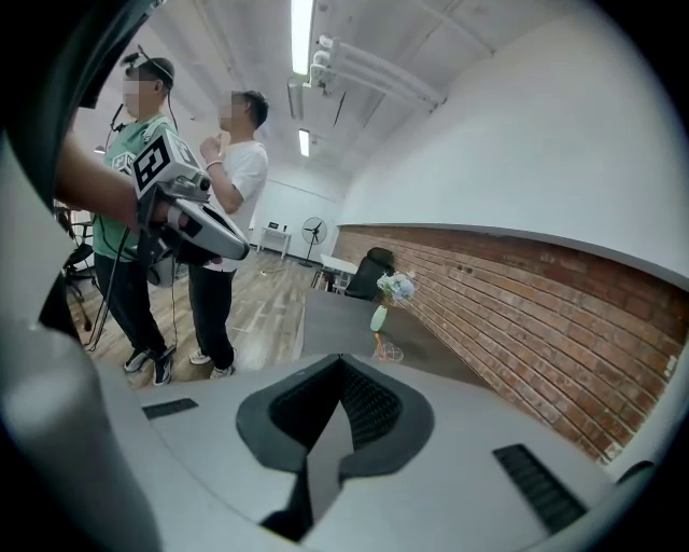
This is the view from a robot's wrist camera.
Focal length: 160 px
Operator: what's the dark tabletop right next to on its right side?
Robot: it's next to a brick wall.
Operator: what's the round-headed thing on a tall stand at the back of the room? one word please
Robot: fan
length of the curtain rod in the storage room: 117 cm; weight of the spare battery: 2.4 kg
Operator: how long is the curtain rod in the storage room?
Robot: the curtain rod is 117 cm long.
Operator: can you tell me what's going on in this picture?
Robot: a fisheye view over a gripper shows two people standing in a room with a wooden floor, a long dark table with a vase of flowers, and a wall that's brick below and white above.
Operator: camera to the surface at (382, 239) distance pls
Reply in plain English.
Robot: The estimated depth of the surface at (382, 239) from the camera is 2.00 meters.
